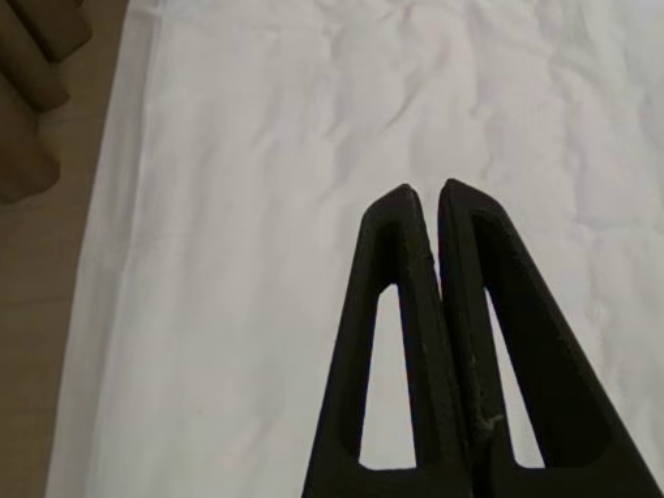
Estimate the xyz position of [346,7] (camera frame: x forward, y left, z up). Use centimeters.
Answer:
(83.3, -1.5, 23.8)

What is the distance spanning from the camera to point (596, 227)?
64.5 centimetres

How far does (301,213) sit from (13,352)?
0.949 m

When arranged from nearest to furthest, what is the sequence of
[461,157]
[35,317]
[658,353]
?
[658,353] → [461,157] → [35,317]

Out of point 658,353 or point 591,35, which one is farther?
point 591,35

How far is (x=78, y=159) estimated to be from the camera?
5.397ft

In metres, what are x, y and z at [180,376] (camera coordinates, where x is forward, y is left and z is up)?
(0.674, 0.120, -0.101)

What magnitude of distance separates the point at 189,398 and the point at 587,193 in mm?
351

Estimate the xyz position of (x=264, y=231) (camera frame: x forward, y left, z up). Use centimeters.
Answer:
(72.4, 5.7, 1.5)

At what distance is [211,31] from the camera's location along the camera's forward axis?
2.830ft

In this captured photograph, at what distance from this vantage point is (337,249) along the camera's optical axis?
2.261 ft

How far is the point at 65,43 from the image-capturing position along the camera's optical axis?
174.6 centimetres

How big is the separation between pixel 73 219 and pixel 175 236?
90.7 cm

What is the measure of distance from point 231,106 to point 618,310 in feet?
1.332

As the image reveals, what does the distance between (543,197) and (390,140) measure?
0.477ft

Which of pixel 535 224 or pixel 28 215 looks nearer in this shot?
pixel 535 224

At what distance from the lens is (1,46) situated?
154.4 centimetres

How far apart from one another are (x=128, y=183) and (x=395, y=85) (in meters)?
0.266

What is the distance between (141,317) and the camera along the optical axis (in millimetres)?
711

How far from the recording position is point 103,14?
1.815 m

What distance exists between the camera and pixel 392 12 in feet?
2.669

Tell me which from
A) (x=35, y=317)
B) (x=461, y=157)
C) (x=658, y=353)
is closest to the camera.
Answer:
(x=658, y=353)

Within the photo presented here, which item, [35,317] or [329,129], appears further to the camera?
[35,317]
